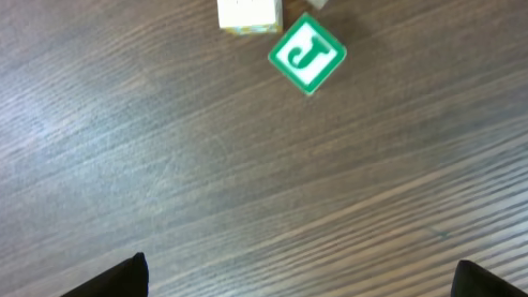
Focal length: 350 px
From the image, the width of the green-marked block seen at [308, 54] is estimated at 3.0 cm.
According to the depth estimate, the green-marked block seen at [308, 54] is 17.5 cm from the camera.
